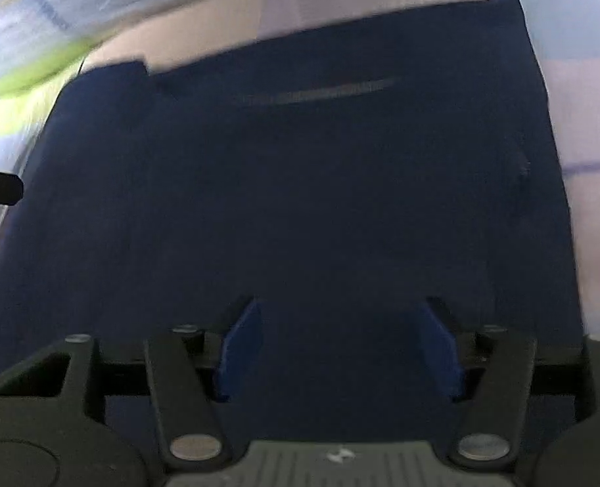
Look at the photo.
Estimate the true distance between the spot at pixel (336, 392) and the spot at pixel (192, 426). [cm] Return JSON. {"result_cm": 10.4}
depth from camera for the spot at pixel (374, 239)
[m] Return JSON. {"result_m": 0.197}
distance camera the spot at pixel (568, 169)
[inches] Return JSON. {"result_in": 7.4}
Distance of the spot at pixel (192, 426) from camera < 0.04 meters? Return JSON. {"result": false}
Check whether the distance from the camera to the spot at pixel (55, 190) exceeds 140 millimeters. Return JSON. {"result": true}
